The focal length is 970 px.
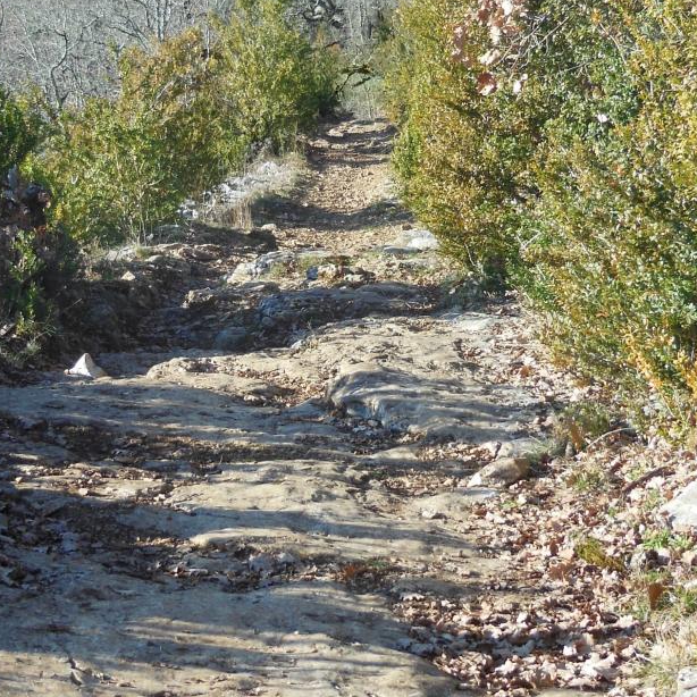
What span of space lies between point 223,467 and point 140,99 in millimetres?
9144

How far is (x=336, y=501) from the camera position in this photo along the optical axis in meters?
5.58

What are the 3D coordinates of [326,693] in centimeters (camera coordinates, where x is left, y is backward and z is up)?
(8, -375, -131)

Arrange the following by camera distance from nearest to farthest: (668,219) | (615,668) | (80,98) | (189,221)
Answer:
(615,668) < (668,219) < (189,221) < (80,98)

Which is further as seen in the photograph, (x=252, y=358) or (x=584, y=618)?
(x=252, y=358)

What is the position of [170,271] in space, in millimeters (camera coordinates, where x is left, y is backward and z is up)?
(2076, -11247, 899)

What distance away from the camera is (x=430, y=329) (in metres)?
8.80

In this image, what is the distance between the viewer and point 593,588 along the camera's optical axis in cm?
487

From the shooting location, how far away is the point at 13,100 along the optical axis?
30.5ft

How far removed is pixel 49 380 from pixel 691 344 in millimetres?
4600

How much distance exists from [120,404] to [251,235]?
745 centimetres

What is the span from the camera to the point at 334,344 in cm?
853

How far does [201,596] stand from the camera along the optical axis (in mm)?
4467

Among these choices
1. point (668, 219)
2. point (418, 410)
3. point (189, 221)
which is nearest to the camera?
point (668, 219)

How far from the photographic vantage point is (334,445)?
6538 millimetres

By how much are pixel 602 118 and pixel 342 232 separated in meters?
8.24

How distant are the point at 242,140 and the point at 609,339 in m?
15.9

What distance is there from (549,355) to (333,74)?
2157 cm

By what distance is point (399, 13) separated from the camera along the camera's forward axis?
17.3m

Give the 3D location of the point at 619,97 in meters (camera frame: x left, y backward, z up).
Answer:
(-1.93, -6.82, 1.79)

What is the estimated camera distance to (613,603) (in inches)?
185

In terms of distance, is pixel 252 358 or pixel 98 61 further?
pixel 98 61

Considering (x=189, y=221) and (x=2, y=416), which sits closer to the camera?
(x=2, y=416)
